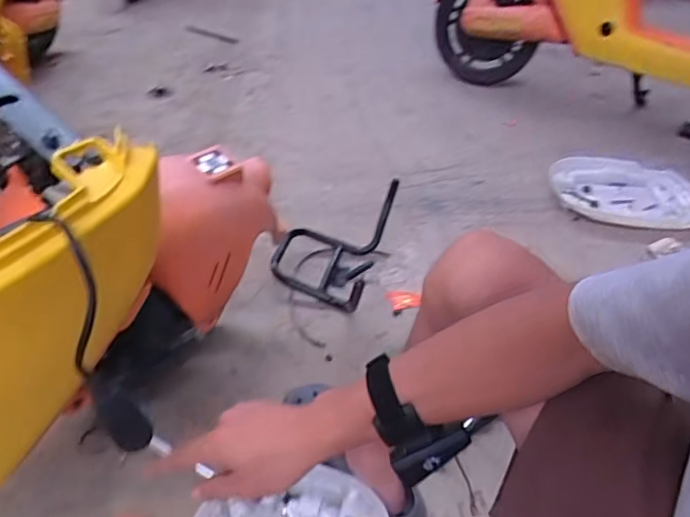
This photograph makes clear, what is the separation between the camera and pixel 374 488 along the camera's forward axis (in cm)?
75.3

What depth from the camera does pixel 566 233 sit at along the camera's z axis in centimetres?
130.6

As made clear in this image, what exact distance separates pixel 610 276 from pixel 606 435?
135 mm

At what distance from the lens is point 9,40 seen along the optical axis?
49.0cm

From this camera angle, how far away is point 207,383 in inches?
36.64

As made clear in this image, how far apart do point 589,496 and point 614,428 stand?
0.187 feet

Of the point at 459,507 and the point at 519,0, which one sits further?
the point at 519,0

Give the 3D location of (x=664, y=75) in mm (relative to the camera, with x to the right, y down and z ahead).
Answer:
(1000, -572, 1736)

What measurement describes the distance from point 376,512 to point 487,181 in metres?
1.00

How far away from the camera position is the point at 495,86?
6.574ft

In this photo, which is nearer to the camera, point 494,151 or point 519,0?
point 494,151

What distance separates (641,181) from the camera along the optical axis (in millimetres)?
1486

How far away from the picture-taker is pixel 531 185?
1491 millimetres

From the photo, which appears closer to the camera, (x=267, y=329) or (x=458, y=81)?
(x=267, y=329)

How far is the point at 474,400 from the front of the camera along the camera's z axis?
41.8 centimetres

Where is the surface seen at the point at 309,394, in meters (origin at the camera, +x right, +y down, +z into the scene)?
(-0.055, 0.211, 0.858)

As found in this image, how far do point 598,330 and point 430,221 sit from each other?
1.00 m

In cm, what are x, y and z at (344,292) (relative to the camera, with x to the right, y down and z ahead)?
(-0.1, 6.7, 110.2)

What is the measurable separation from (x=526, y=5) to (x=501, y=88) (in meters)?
0.28

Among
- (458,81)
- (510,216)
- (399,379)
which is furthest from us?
(458,81)

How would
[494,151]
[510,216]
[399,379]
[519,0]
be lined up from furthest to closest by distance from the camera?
[519,0]
[494,151]
[510,216]
[399,379]

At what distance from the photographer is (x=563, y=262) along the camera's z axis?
1.24 m

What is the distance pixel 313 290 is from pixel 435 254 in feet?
1.03
